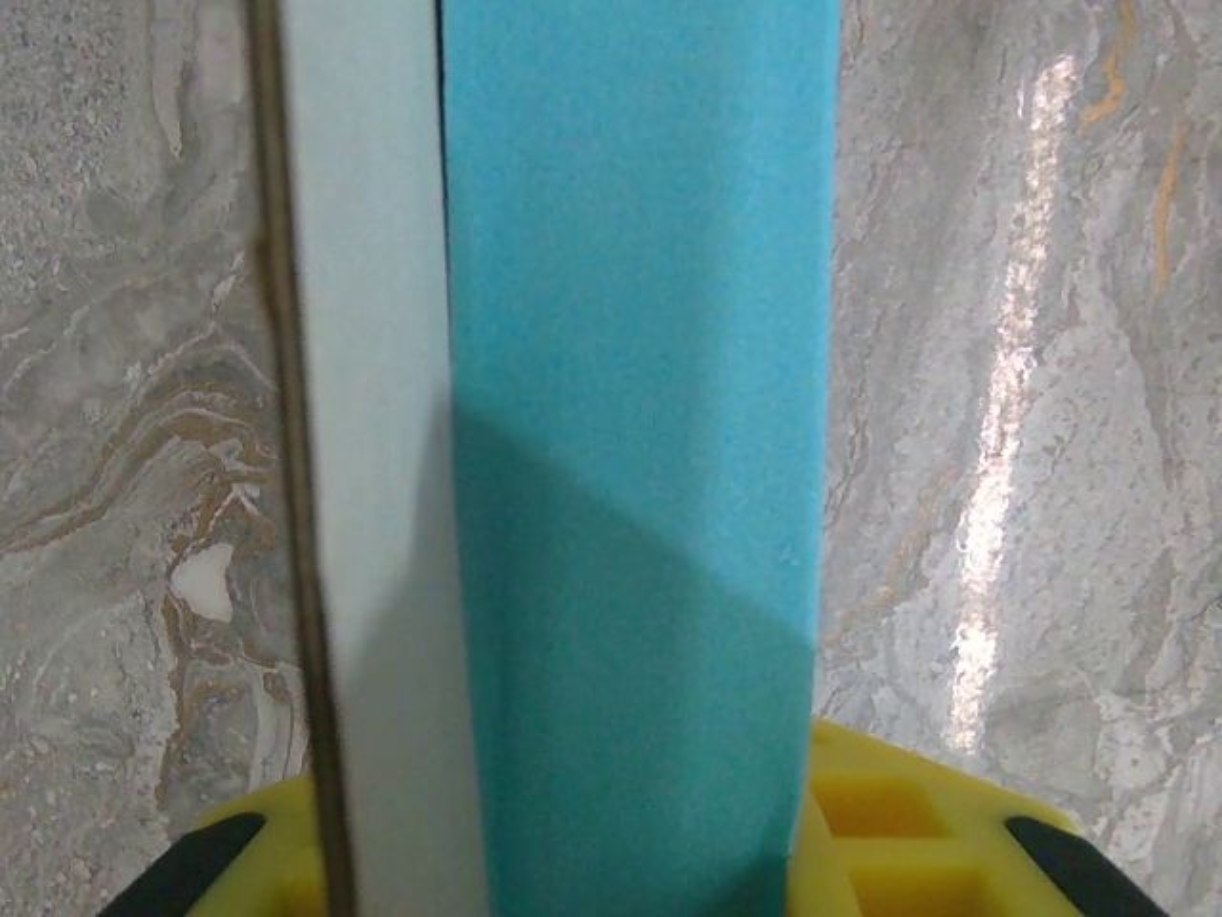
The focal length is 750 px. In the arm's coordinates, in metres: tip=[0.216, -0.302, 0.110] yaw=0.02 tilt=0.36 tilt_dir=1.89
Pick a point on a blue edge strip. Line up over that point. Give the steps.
Blue edge strip: at (638, 144)
Going straight down, the gripper lands at: (674, 561)
Offset right in the image ≈ 0.004 m
Offset up in the image ≈ 0.062 m
Image right, in the arm's axes = (cos(yaw), sin(yaw)) = (cos(0.02), sin(0.02)) = (1.000, 0.020)
Image up, in the arm's axes = (-sin(yaw), cos(yaw)) = (-0.020, 1.000)
Move = offset right × image right + offset up × image up = 0.004 × (1.000, 0.020) + 0.062 × (-0.020, 1.000) = (0.003, 0.062) m
New position = tip + move = (0.216, -0.302) + (0.003, 0.062) = (0.219, -0.240) m
Length of the move = √(0.003² + 0.062²) = 0.062 m
Lined up to begin with (within 0.02 m)? 0.062 ≥ 0.02, so no
